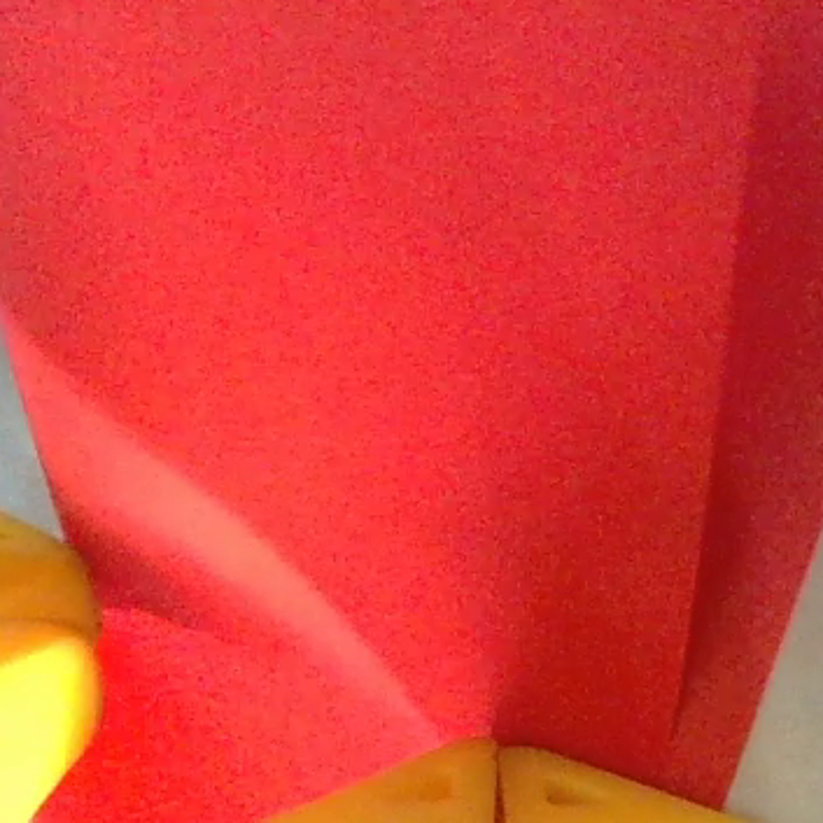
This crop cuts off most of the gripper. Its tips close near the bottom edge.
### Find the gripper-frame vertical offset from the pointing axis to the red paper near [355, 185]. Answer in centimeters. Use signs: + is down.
-5.6

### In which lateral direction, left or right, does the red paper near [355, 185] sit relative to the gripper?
left

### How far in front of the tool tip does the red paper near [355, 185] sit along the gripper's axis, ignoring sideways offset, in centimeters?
2.0

